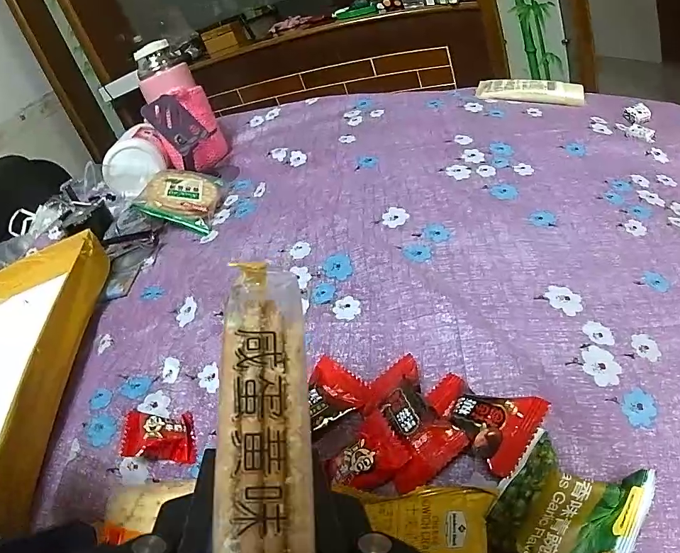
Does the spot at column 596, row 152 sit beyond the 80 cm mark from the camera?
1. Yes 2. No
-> 2.
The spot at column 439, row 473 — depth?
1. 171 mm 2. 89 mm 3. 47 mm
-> 1.
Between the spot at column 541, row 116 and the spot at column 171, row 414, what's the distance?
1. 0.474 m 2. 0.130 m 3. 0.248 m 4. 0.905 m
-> 1.
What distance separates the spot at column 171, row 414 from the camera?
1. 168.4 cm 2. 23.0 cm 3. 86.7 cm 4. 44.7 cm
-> 2.
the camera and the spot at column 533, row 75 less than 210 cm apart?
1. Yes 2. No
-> 1.
